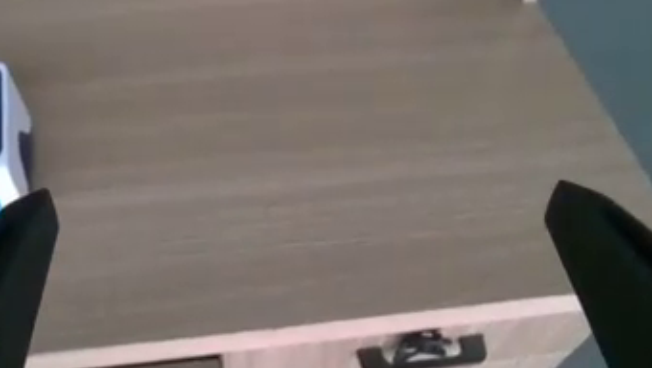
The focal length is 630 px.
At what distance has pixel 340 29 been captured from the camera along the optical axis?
650 millimetres

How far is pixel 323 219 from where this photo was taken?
0.50 meters

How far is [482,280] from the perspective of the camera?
48.3cm

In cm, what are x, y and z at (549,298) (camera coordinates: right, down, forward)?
(16.5, 8.5, 48.5)

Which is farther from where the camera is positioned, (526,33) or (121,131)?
(526,33)

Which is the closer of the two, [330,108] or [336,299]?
[336,299]

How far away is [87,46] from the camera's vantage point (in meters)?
0.59

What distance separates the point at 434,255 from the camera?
490 mm

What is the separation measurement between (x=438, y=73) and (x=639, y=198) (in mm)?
205

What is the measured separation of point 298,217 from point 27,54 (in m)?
0.31

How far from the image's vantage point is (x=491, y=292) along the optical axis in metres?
0.48

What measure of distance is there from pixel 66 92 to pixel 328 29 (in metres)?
0.26

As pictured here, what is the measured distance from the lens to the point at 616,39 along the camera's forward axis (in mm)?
1942

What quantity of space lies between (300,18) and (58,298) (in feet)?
1.24

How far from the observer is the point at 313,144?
0.55m

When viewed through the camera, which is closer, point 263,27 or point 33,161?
point 33,161

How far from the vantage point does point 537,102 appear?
61.4 centimetres

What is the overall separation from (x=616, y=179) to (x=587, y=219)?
49.2cm

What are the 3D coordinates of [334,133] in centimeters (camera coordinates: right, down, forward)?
(0.7, -4.4, 55.8)

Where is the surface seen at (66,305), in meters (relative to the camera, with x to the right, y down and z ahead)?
(-0.181, 0.084, 0.418)

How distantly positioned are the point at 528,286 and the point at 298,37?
322mm
